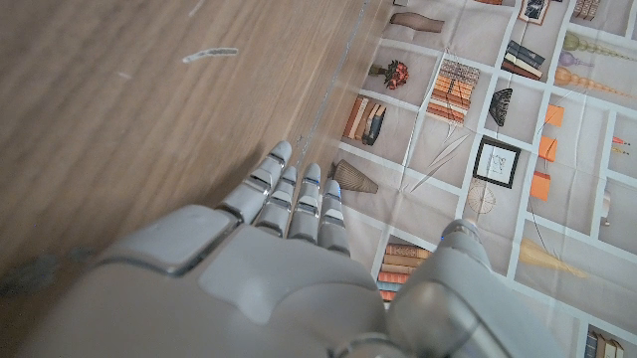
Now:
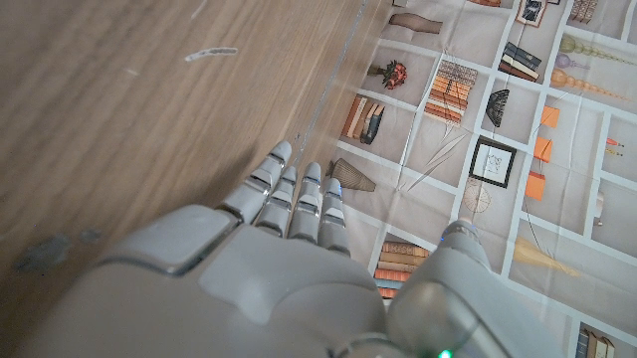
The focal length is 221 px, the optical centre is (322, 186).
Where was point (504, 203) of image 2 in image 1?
[508, 203]
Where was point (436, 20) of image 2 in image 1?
[438, 19]
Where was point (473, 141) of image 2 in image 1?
[476, 141]
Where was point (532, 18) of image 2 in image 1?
[535, 16]
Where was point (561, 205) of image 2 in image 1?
[567, 205]
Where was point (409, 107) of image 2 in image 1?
[411, 108]
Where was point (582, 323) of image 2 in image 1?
[590, 325]
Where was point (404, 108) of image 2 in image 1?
[406, 109]
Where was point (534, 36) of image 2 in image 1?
[538, 34]
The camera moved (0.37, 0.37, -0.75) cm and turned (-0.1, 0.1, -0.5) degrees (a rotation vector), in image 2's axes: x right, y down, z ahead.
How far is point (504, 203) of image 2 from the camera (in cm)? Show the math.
In image 1: (508, 203)
Lens distortion: small
With the camera's turn undone = (508, 203) rotated by (0.1, -0.1, 0.5) degrees = (507, 204)
Disparity in x = 507 - 504 = 3 px, too small to triangulate
Estimated depth ~ 55.6 cm
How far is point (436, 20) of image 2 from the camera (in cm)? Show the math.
In image 1: (438, 19)
Lens distortion: small, but non-square pixels can throw off triangulation
Estimated depth ~ 69.2 cm
